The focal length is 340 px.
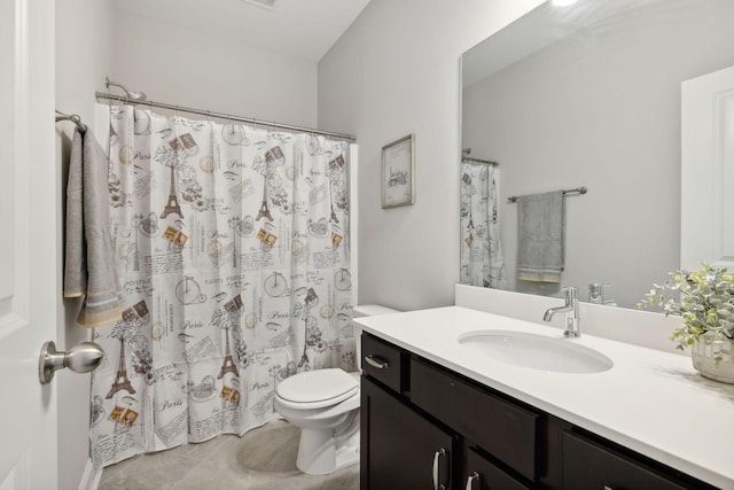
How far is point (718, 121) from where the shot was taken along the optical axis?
85 centimetres

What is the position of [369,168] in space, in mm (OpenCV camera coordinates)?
(19, -509, 2262)

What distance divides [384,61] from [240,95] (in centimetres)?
126

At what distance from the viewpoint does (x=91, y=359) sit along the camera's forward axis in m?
0.54

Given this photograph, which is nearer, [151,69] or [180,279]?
[180,279]

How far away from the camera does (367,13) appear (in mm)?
2250

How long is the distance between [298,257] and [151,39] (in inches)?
72.3

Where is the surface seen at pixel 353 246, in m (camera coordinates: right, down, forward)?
(-0.09, 0.01, 2.41)

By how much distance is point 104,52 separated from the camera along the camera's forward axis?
75.4 inches

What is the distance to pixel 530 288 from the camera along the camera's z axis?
1.31 m

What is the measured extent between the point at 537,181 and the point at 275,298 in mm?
1594

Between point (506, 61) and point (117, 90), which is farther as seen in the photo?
point (117, 90)

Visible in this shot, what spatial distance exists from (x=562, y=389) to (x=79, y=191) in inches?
61.6

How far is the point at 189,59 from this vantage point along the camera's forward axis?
8.16 ft

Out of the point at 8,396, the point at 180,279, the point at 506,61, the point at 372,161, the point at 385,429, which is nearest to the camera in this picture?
the point at 8,396

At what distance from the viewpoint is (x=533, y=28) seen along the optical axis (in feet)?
4.22

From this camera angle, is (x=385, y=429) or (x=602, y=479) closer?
(x=602, y=479)

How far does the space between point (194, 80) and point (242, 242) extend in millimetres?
1385

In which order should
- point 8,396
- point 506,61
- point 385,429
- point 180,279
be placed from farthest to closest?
point 180,279, point 506,61, point 385,429, point 8,396

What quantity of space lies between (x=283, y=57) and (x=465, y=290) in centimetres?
246

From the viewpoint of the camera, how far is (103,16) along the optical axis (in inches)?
73.5

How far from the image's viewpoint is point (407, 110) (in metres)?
1.89

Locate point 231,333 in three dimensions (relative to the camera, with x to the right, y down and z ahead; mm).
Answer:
(-808, 525, 2029)
